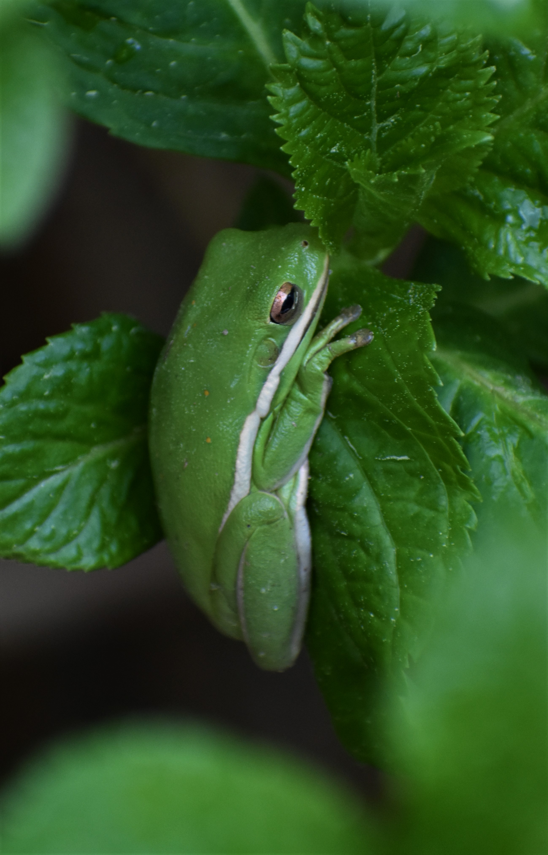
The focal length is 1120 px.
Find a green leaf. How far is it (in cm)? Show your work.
Location: (379, 504)
Endpoints: (366, 758), (393, 282)
Size in the image = √((393 - 366)² + (758 - 282)²) = 477 px
Physical size ≈ 4.3 cm
Depth = focal length × physical size / size in the image = 1120 × 4.3 / 477 = 10.1 cm
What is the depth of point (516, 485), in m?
0.100
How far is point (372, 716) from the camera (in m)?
0.110
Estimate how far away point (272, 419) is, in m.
0.116
